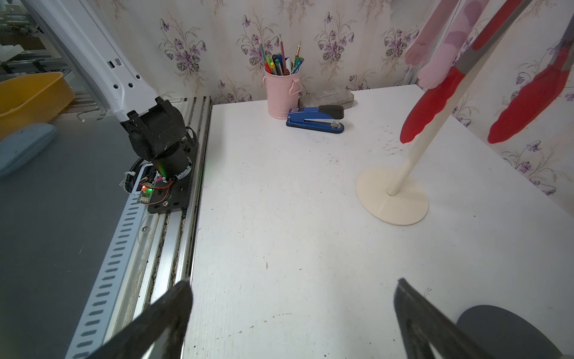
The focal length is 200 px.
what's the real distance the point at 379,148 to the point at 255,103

38.3 cm.

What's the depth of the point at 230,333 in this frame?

27.0 cm.

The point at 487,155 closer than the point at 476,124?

Yes.

